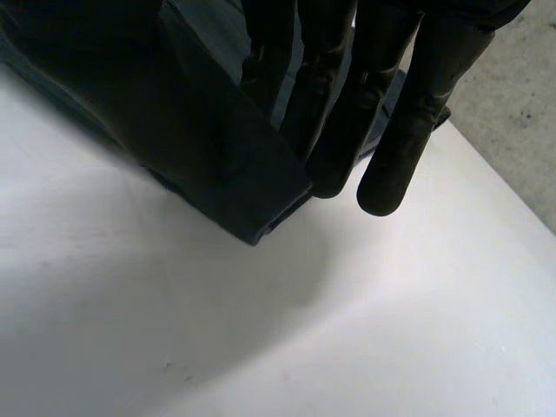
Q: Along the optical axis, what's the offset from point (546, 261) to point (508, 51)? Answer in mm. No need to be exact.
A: Approx. 81 mm
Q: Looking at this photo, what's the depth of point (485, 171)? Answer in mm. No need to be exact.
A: Approx. 479 mm
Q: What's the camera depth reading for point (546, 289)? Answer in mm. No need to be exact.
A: Approx. 374 mm
